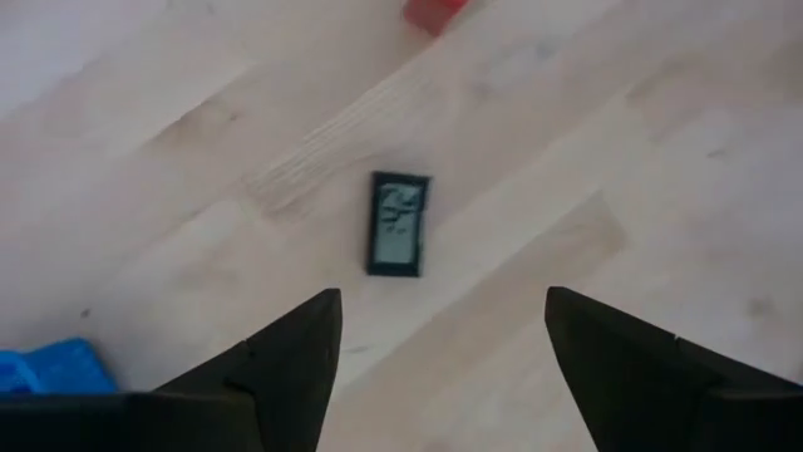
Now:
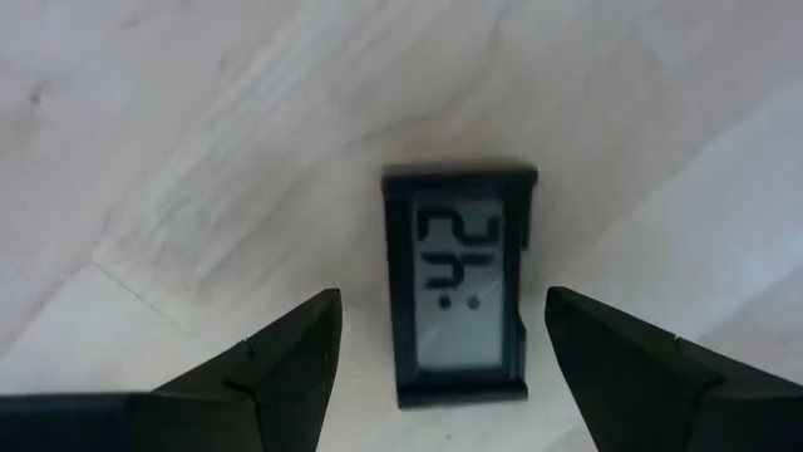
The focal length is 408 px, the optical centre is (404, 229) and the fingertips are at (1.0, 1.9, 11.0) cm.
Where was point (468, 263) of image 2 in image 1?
[402, 213]
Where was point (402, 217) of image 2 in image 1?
[378, 191]
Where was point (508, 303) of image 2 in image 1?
[414, 232]
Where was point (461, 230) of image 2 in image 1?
[401, 199]
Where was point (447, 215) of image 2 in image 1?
[395, 192]
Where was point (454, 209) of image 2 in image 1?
[399, 189]
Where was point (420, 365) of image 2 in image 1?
[377, 259]
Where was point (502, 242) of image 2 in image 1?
[417, 206]
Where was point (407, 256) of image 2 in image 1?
[376, 208]
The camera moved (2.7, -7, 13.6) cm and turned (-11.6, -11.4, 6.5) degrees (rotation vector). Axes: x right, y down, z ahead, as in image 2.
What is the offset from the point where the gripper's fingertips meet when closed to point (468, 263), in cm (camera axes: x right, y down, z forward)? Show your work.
In image 1: (402, 213)
Lens distortion: small
Without the rotation = (402, 213) rotated by (11.6, 11.4, -6.5) degrees = (479, 123)
Shift in y = 123 − 263 = -140 px
Pixels from centre = 123 − 229 = -106 px
Depth = (focal length × move down − pixels from centre × move ahead) ÷ shift = (408 × (-7) − (-106) × 13.6) ÷ (-140) = (-2856 − (-1441.6)) ÷ (-140) = -1414.4 ÷ (-140) = 10.1 cm
Right of the camera = (x − centre x) × depth ÷ focal length = (468 − 404) × 10.1 ÷ 408 = 1.6 cm
Down from the camera = (y − centre y) × depth ÷ focal length = (263 − 229) × 10.1 ÷ 408 = 0.8 cm
From the fingertips = (right, down, depth) − fingertips = (1.6, 0.8, 10.1) − (1.0, 1.9, 11.0) = (0.6, -1.1, -0.9) cm
Would the fingertips close on that exact spot? maybe
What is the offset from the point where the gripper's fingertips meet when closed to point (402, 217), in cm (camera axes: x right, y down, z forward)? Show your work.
In image 1: (378, 191)
Lens distortion: small
Without the rotation = (378, 191) rotated by (11.6, 11.4, -6.5) degrees = (451, 103)
Shift in y = 103 − 217 = -114 px
Pixels from centre = 103 − 229 = -126 px
Depth = (focal length × move down − pixels from centre × move ahead) ÷ shift = (408 × (-7) − (-126) × 13.6) ÷ (-114) = (-2856 − (-1713.6)) ÷ (-114) = -1142.4 ÷ (-114) = 10.0 cm
Right of the camera = (x − centre x) × depth ÷ focal length = (402 − 404) × 10.0 ÷ 408 = 0.0 cm
Down from the camera = (y − centre y) × depth ÷ focal length = (217 − 229) × 10.0 ÷ 408 = -0.3 cm
From the fingertips = (right, down, depth) − fingertips = (0.0, -0.3, 10.0) − (1.0, 1.9, 11.0) = (-1.0, -2.2, -1.0) cm
Would the fingertips close on that exact spot? no
